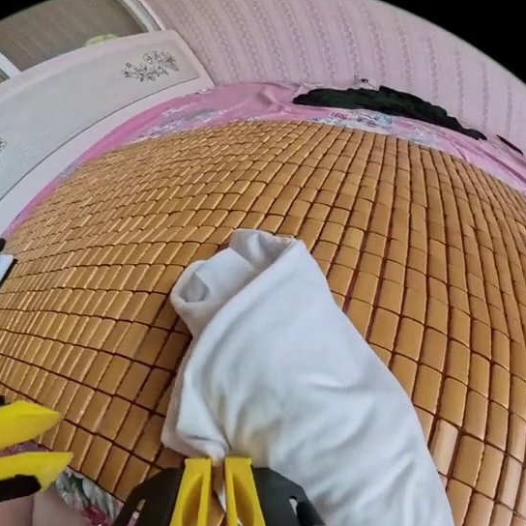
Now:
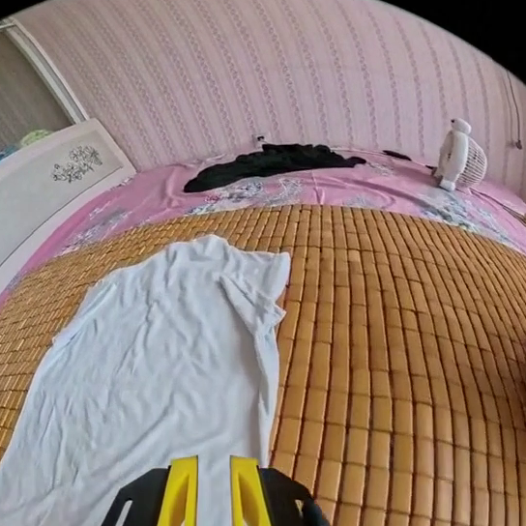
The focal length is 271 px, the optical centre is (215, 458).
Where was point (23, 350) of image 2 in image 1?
[91, 225]
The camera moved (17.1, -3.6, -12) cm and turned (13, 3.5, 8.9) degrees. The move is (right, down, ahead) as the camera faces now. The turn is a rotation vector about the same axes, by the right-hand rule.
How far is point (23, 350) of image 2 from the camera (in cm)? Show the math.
Match in image 1: (91, 225)
Lens distortion: too large to triangulate
Estimated depth ≈ 57.8 cm
